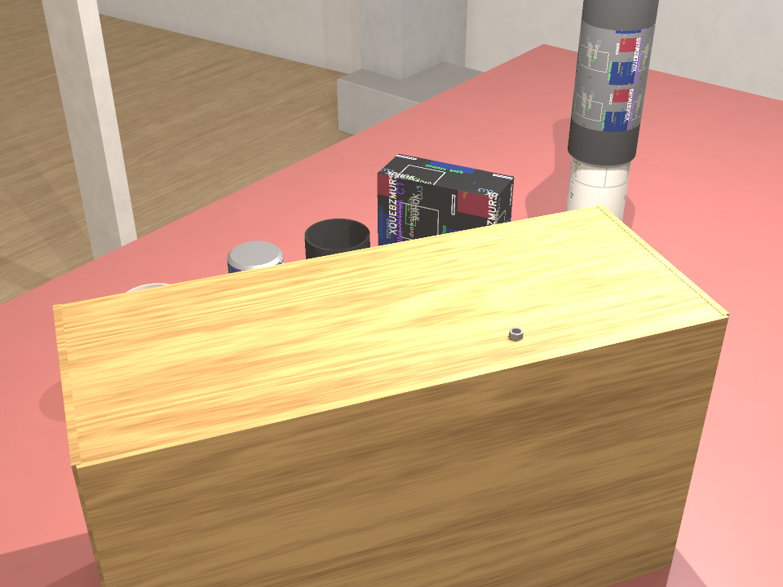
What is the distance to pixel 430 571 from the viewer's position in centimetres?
76.8

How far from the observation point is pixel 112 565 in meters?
0.65

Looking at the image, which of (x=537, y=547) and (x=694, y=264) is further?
(x=694, y=264)

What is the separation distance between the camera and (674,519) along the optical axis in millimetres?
849

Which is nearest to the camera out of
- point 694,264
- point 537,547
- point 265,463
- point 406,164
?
point 265,463

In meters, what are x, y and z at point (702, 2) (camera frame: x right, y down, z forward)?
(1.018, -0.951, 3.112)

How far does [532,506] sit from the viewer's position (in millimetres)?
770

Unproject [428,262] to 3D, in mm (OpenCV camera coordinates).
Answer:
(31, -26, 802)

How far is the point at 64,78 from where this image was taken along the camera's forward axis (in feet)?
7.09

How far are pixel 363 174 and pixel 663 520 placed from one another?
2.906 feet

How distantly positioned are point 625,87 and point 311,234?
42.7 cm

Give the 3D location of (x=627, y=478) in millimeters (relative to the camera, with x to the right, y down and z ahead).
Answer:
(197, 155, 794)

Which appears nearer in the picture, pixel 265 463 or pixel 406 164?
pixel 265 463

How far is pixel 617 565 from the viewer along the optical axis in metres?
0.86

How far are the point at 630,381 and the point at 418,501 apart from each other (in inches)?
7.36

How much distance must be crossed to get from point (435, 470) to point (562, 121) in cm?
118.8

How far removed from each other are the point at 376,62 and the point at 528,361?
115.99 inches

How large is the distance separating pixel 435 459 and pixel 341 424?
9.0cm

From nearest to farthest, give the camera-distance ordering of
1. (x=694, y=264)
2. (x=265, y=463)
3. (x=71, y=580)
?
(x=265, y=463) → (x=71, y=580) → (x=694, y=264)

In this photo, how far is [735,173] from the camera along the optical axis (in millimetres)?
1582

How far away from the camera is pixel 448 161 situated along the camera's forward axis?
162.5 centimetres

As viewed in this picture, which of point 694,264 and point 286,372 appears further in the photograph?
point 694,264

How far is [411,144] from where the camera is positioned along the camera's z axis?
1.68 m
